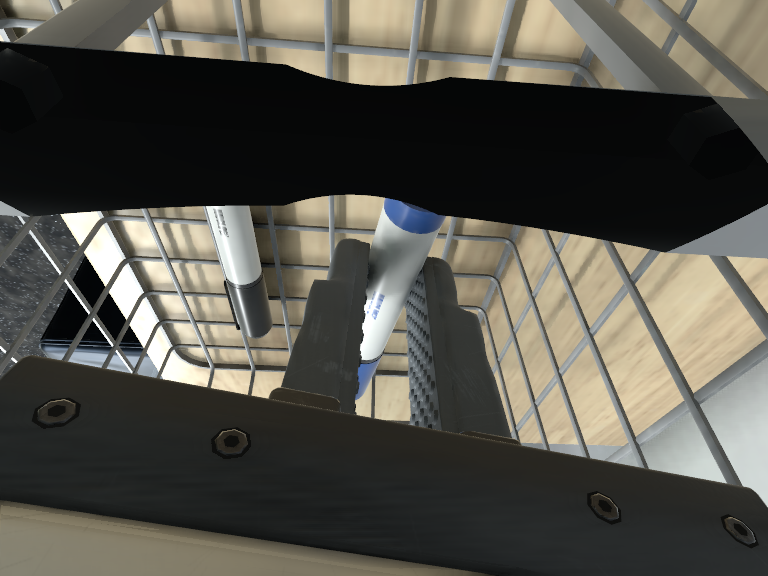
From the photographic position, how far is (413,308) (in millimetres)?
138

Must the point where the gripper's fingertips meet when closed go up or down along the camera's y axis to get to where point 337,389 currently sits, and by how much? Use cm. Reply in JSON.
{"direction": "down", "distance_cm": 2.4}

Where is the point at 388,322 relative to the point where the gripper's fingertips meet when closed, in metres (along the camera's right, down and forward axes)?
(0.000, 0.016, 0.007)

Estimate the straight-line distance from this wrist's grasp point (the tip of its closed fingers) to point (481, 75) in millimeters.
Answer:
79

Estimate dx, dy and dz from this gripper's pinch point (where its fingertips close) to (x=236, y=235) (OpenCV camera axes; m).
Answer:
(-0.065, -0.018, 0.043)

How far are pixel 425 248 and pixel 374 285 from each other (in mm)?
24

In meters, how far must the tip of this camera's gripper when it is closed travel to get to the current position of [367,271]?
0.023

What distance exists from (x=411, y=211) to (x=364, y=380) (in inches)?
4.17

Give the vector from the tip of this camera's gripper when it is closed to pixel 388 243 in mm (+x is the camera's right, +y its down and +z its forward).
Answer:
(0, -8, -26)

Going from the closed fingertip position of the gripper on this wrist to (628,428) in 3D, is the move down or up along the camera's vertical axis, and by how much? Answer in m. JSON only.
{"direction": "down", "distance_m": 0.046}

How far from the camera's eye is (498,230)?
223 mm

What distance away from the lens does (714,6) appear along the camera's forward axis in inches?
5.75

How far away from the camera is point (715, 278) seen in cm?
25.0

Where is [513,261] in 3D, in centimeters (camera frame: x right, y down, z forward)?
(6.8, -1.4, 24.0)

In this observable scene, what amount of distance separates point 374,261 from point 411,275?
12mm

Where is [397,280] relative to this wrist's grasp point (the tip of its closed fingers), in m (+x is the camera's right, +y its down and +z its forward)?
(0.002, 0.002, -0.015)

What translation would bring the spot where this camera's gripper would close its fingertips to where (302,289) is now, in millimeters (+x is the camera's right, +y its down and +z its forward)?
(-47, 5, 106)

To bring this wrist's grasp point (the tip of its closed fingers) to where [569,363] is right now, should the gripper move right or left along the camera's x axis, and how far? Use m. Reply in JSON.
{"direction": "right", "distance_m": 0.067}

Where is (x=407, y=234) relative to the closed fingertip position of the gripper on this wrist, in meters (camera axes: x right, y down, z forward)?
(0.005, -0.010, -0.032)

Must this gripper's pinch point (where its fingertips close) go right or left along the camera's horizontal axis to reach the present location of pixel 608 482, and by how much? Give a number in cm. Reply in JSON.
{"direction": "right", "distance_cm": 3.1}
